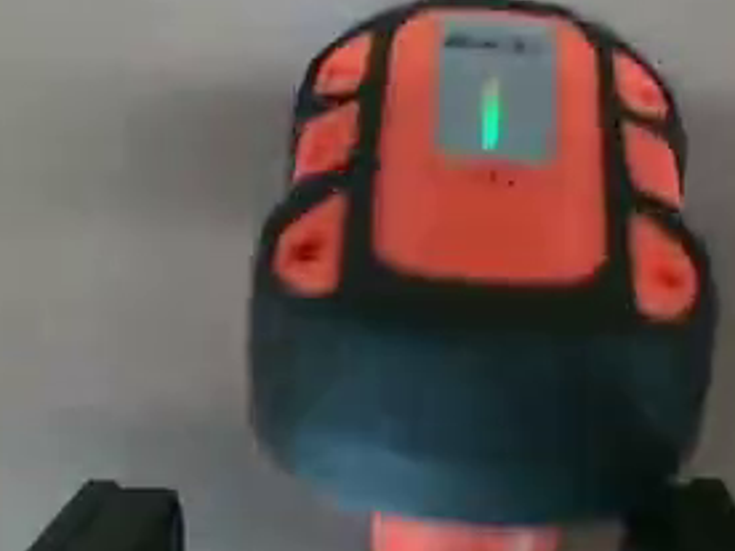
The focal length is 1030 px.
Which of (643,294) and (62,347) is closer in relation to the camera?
(643,294)

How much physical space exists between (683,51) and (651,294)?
0.094m

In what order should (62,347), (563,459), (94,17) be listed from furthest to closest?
1. (62,347)
2. (94,17)
3. (563,459)

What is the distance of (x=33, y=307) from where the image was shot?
240 mm

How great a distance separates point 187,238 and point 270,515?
68 mm

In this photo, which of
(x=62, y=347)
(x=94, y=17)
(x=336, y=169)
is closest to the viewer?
(x=336, y=169)

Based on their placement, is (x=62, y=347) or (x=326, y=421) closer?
(x=326, y=421)

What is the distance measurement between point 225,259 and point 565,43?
95 mm

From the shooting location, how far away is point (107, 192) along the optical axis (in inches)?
9.10

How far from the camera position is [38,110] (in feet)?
0.747

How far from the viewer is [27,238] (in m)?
0.236

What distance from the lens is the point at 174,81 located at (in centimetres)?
22.3

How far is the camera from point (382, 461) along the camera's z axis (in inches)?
5.33

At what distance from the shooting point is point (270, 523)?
249 millimetres

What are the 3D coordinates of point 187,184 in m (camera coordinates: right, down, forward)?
(-0.039, -0.020, 0.229)

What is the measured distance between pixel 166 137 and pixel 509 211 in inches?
4.14

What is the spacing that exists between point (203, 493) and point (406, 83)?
4.84 inches

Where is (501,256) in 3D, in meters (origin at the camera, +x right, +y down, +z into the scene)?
(0.018, -0.003, 0.139)

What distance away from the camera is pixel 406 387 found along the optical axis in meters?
0.132

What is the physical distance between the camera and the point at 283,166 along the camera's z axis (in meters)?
0.225

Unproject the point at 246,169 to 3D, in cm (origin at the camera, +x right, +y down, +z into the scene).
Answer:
(-2.6, -2.3, 22.6)

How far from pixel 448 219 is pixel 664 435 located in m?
0.041
